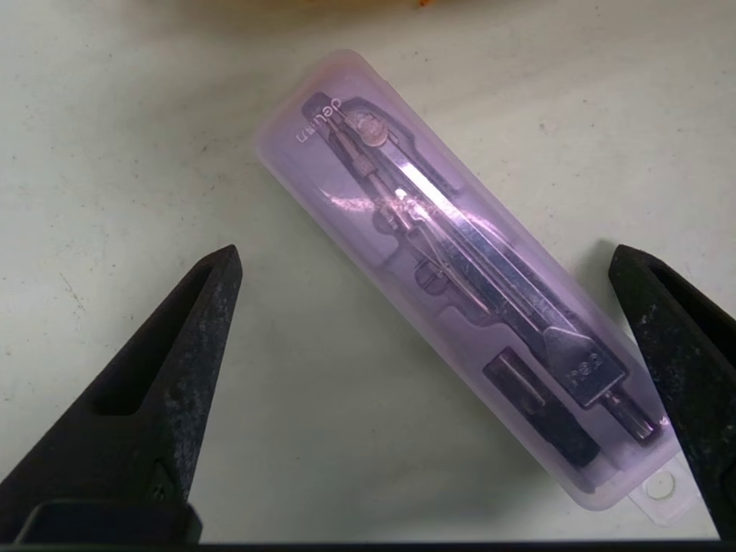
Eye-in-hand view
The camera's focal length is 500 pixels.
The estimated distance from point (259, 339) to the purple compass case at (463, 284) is 5.9 cm.
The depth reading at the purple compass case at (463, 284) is 11.7 cm.
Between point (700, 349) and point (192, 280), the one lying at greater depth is point (192, 280).
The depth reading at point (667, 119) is 12.2 cm.
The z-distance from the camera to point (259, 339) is 13.8 cm.
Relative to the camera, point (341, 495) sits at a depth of 13.6 cm.
